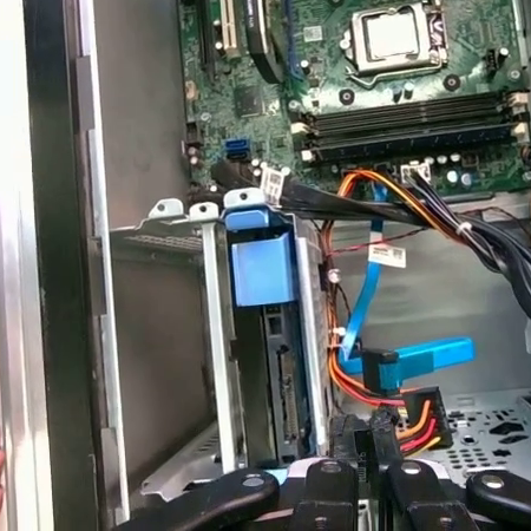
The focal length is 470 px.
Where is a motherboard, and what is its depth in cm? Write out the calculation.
Pixel: (327, 70)
Edges: (185, 80), (526, 80)
Apparent size = 526 - 185 = 341 px
Physical size ≈ 24.6 cm
Distance = focal length * physical size / apparent size = 470 * 24.6 / 341 = 33.9 cm
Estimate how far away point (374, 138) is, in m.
0.328
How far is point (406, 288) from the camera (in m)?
0.342
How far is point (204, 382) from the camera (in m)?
0.329
